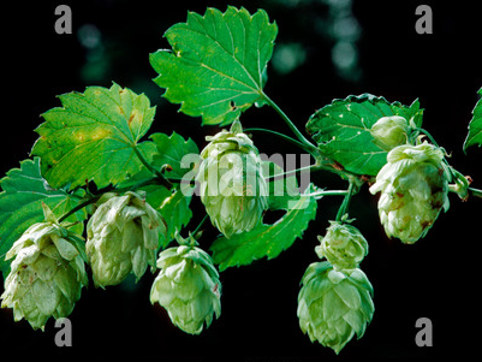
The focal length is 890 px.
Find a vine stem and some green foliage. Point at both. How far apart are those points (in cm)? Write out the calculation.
Vine stem: at (279, 136), depth ≈ 35.6 cm
Green foliage: at (216, 63), depth ≈ 36.6 cm
Difference across the image ≈ 4.0 cm
Depth difference = 36.6 - 35.6 = 1.0 cm
Total distance = √(difference across the image² + depth difference²) = √(4.0² + 1.0²) = 4.1 cm
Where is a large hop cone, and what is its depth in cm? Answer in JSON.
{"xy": [232, 182], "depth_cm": 30.0}
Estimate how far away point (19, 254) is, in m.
0.32
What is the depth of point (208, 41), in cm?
36.2
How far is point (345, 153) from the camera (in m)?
0.36
